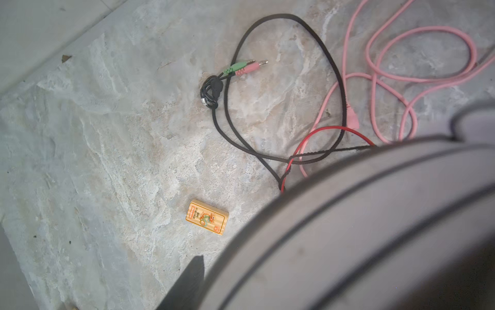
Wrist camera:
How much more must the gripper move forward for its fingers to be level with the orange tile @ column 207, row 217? The orange tile @ column 207, row 217 is 13.4 cm ahead.
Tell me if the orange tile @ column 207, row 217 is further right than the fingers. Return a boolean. false
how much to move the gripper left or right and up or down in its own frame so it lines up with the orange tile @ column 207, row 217 It's 4.3 cm left and 9.0 cm down.
